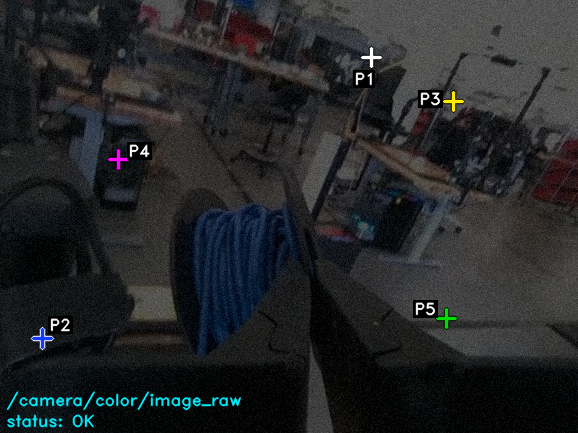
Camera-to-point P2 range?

0.17 meters

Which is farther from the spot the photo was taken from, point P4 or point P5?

point P5

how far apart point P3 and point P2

4.14 meters

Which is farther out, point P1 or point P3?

point P1

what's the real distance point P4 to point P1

3.79 meters

